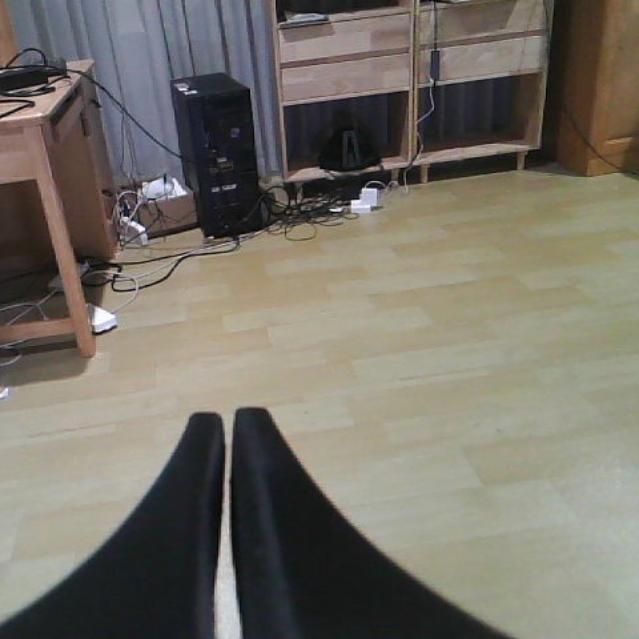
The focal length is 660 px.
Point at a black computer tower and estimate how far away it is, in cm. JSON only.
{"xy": [212, 105], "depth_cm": 254.5}
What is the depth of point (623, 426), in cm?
147.2
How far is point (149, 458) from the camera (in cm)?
156.1
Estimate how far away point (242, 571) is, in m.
0.09
